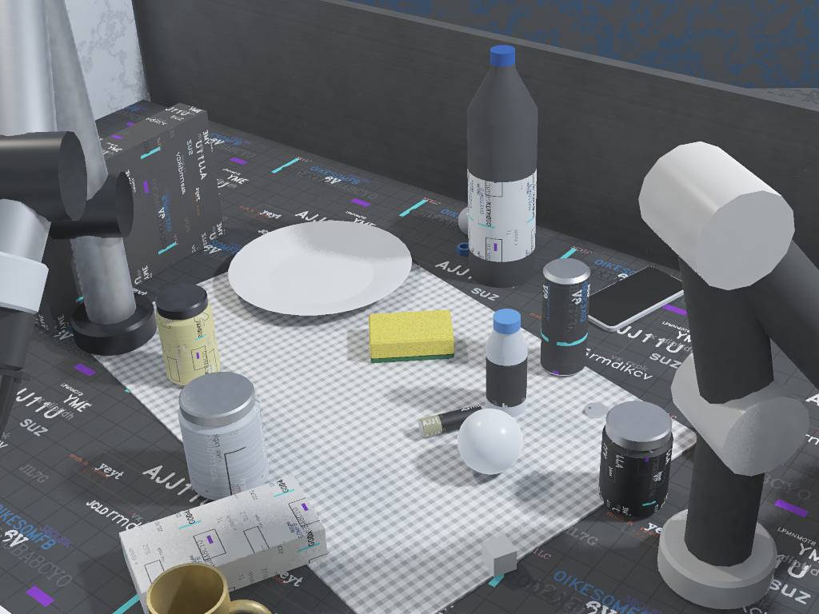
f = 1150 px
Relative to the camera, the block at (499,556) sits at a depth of one hundred seven centimetres.
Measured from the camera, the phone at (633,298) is one hundred forty-six centimetres away.
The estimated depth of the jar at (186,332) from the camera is one hundred thirty centimetres.
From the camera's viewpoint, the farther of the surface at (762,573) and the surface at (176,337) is the surface at (176,337).
